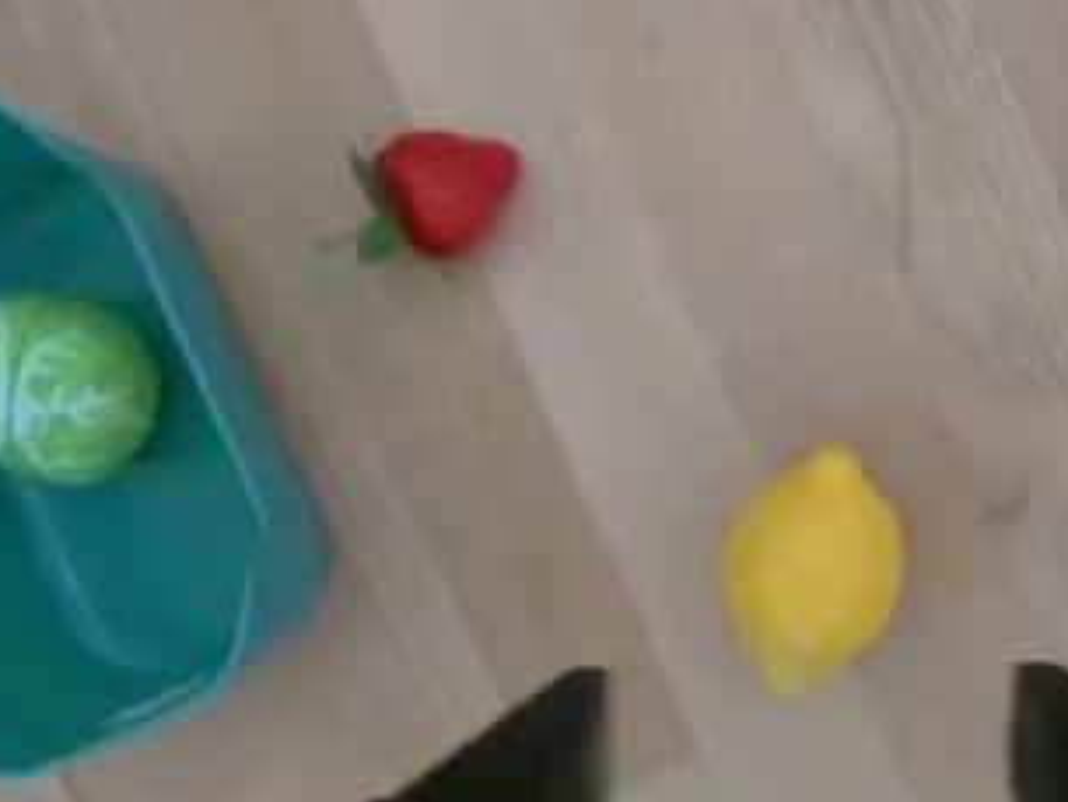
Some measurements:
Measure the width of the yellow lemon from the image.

The true width of the yellow lemon is 4.5 cm.

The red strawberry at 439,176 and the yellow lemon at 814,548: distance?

The Euclidean distance from the red strawberry at 439,176 to the yellow lemon at 814,548 measures 12.6 cm.

